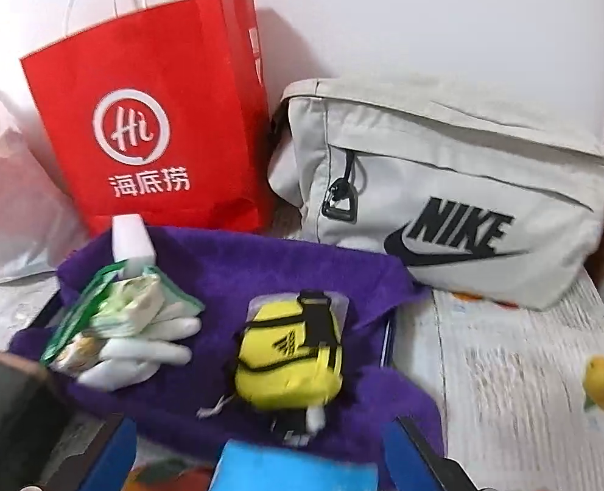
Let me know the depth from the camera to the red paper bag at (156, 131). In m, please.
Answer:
0.339 m.
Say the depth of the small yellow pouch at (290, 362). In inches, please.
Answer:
9.4 in.
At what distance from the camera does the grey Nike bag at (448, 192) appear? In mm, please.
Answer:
301 mm.
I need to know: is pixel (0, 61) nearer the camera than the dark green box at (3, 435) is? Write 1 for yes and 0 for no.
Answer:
0
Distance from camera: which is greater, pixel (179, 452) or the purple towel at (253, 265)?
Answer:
The purple towel at (253, 265).
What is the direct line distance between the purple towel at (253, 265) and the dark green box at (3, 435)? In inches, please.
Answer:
10.8 in.
